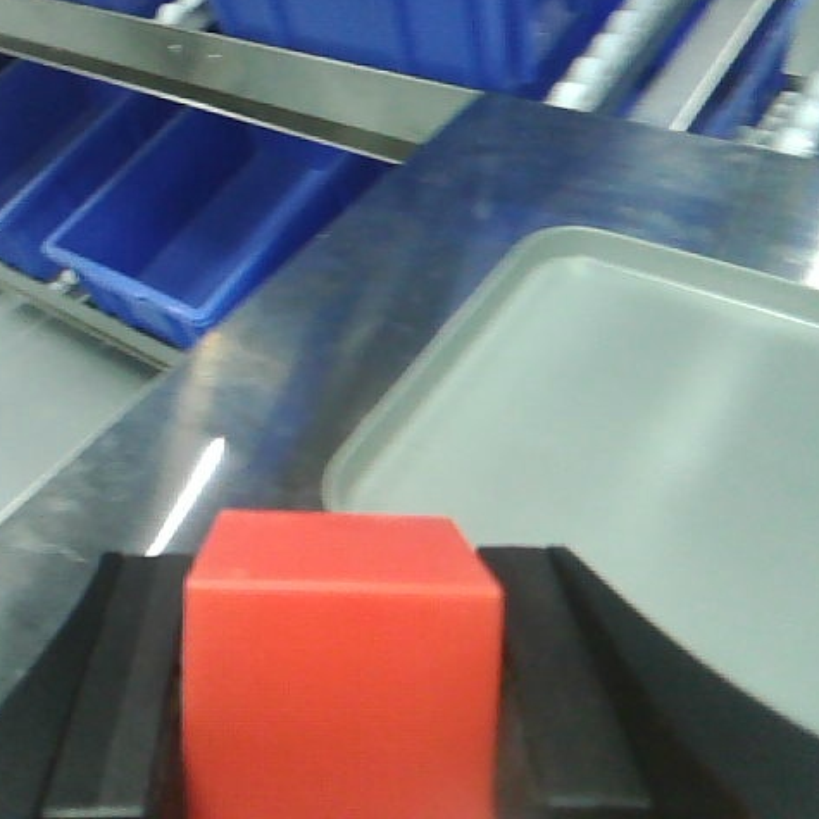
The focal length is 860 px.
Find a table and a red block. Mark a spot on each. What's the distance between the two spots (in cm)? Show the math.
Table: at (230, 407), depth ≈ 44.2 cm
Red block: at (342, 671), depth ≈ 8.7 cm
Difference in the image plane ≈ 5.4 cm
Depth difference = 44.2 - 8.7 = 35.5 cm
Straight-line distance = sqrt(difference in the image plane^2 + depth difference^2) = sqrt(5.4^2 + 35.5^2) = 35.9 cm
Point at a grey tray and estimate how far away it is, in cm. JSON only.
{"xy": [680, 440], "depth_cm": 38.0}
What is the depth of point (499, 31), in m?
0.56
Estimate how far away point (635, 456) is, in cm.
37.9
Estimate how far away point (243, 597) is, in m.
0.09
